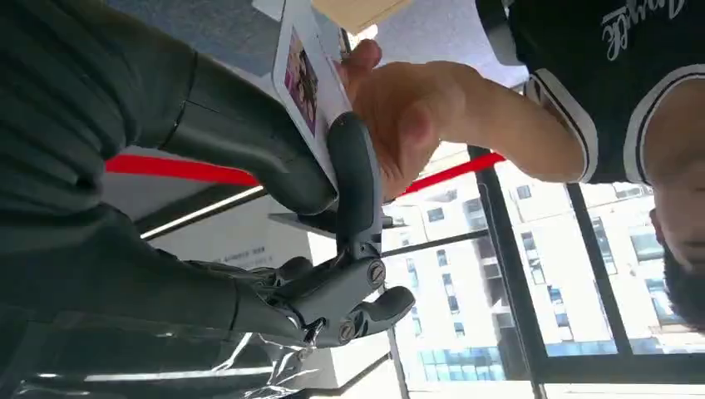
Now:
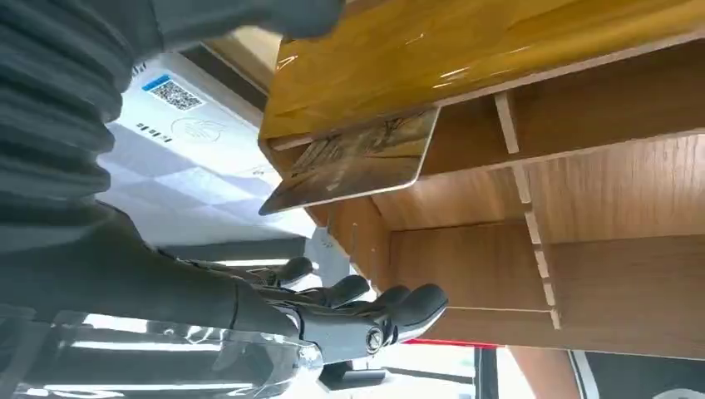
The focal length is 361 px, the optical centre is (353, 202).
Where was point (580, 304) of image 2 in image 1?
out of view
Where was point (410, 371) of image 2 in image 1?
[429, 244]
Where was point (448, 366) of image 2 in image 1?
[463, 227]
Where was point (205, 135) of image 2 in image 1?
out of view
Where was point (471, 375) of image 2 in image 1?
[486, 227]
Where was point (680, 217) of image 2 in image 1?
out of view
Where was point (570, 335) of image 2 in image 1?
out of view
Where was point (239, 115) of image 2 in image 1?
out of view
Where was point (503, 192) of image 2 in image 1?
out of view
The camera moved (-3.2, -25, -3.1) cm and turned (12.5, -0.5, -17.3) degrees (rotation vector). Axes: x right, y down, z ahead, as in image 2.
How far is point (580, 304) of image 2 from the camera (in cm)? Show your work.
Match in image 1: out of view, so can't triangulate
Depth ~ 20.0 cm
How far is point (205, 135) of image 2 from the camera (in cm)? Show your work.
Match in image 1: out of view, so can't triangulate
Depth ~ 23.2 cm
